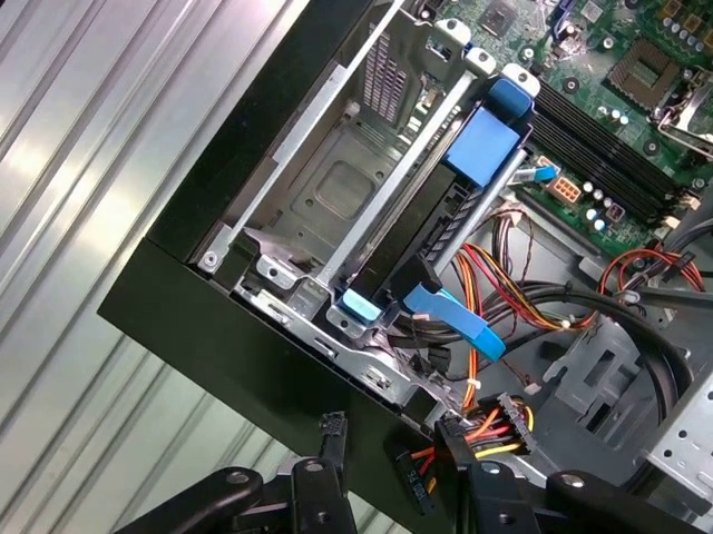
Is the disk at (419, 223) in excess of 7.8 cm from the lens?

Yes

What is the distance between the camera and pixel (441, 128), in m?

0.183 m

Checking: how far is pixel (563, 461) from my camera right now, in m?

0.274 m

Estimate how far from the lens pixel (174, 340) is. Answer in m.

0.166 m

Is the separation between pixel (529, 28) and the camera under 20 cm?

No

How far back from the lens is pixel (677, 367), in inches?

8.8 in

